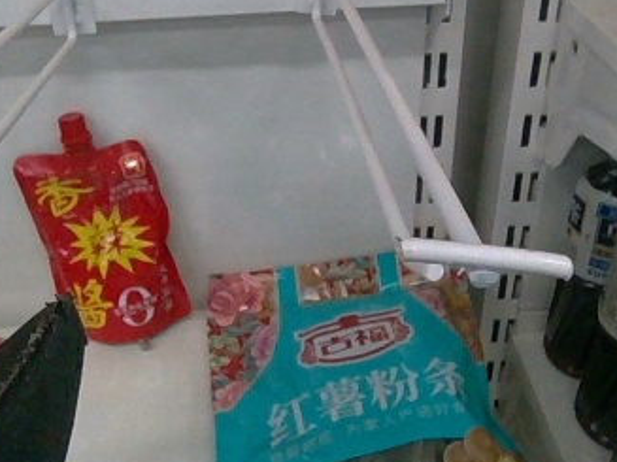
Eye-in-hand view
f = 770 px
What's the range from the camera to the spot at pixel (383, 355), in m?
Answer: About 0.498 m
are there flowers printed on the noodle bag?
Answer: yes, there are flowers printed on it.
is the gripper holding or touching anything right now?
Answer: it doesn't look like it's holding anything; just a dark tip shows at the lower left.
Report the depth value at the spot at pixel (478, 440). (Unit: m)
Answer: About 0.438 m
Could you figure out which of the spot at pixel (199, 134) and the teal packet at (359, 427) is farther away?
Answer: The spot at pixel (199, 134)
How far away does the spot at pixel (219, 131) sit from the point where this was shot, in m?
Answer: About 0.523 m
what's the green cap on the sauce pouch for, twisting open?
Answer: the cap is red, not green
